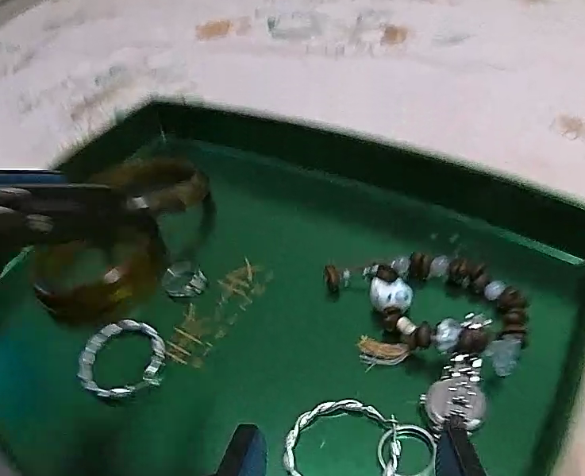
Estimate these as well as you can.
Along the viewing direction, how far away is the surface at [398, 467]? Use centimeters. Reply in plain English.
The depth of the surface at [398, 467] is 14.8 centimeters.
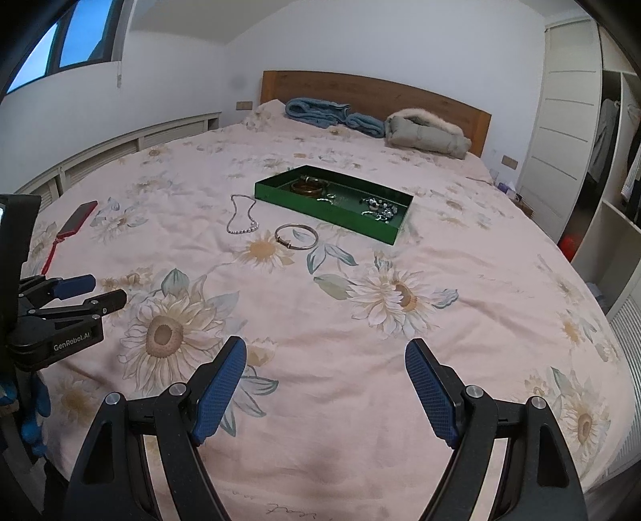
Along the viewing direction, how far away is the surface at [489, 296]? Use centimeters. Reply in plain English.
The depth of the surface at [489, 296] is 32.8 centimeters.
